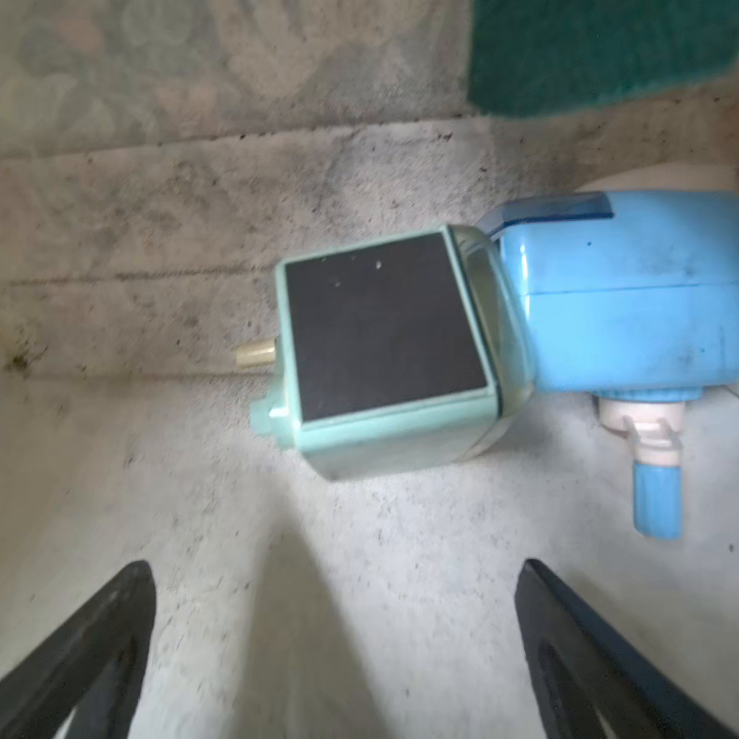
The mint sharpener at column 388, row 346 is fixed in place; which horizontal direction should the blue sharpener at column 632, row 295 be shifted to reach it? left
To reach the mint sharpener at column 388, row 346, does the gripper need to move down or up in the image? up
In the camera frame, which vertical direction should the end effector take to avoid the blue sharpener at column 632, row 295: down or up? down
